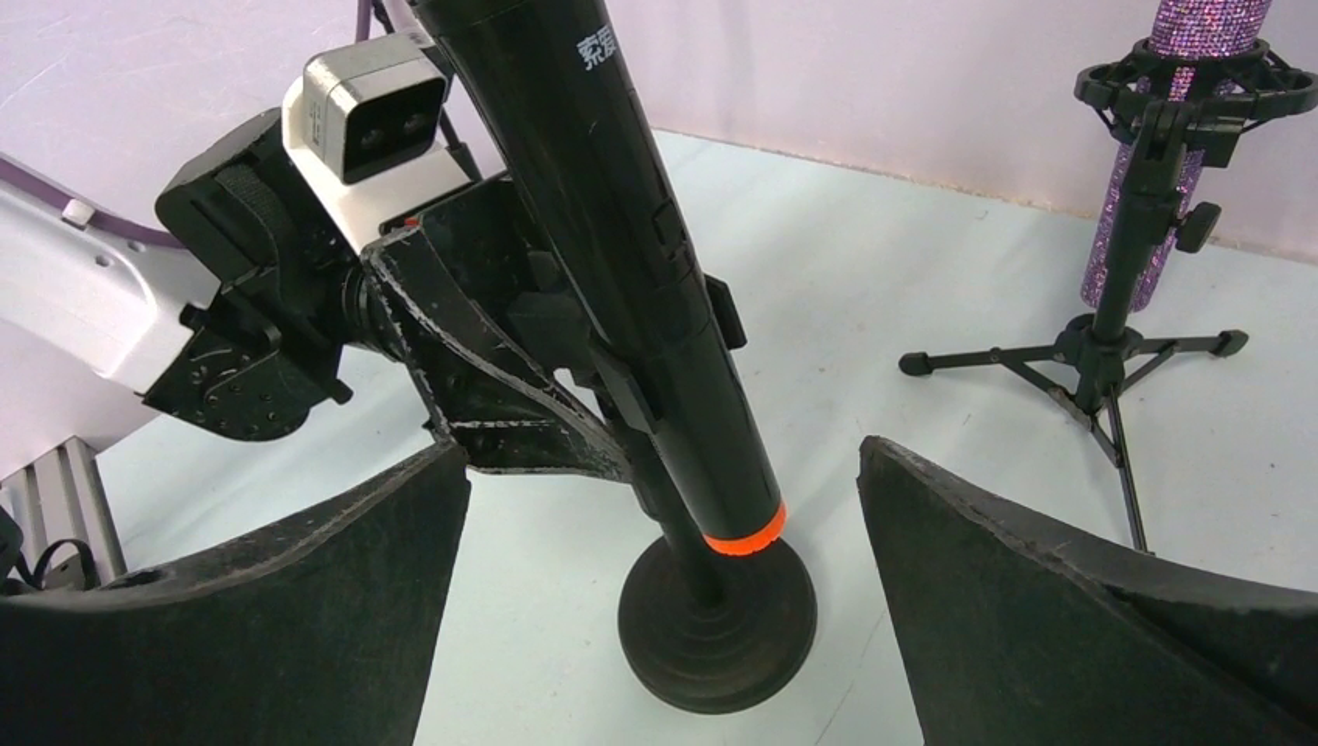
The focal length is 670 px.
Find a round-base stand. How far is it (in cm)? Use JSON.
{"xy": [715, 620], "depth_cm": 35.8}
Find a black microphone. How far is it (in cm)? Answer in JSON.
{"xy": [622, 264], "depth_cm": 17.0}
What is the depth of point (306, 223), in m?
0.293
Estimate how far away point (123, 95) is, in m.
0.605
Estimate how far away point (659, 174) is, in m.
0.167
